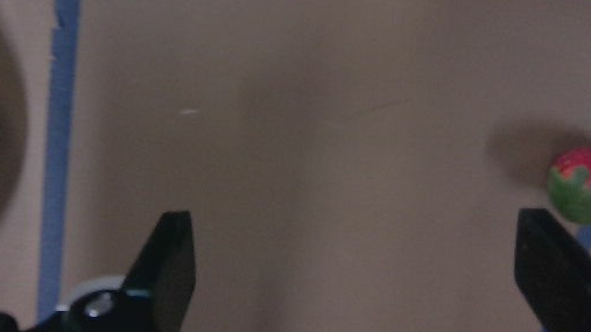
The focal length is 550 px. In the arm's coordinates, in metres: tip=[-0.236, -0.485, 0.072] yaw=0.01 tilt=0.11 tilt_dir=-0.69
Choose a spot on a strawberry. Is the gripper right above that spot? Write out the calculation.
Strawberry: at (588, 179)
Where the gripper would land: (330, 141)
Offset right in the picture ~ 0.101 m
Offset up in the picture ~ -0.012 m
Picture right, in the arm's axes = (cos(yaw), sin(yaw)) = (cos(0.01), sin(0.01)) = (1.000, 0.010)
Picture up, in the arm's axes = (-sin(yaw), cos(yaw)) = (-0.010, 1.000)
Move = offset right * picture right + offset up * picture up = 0.101 * (1.000, 0.010) + (-0.012) * (-0.010, 1.000) = (0.101, -0.011) m
Goal = tip + move = (-0.236, -0.485) + (0.101, -0.011) = (-0.135, -0.496) m
Length of the move = sqrt(0.101**2 + (-0.011)**2) = 0.102 m
Lined up (within 0.02 m)? 0.102 >= 0.02, so no
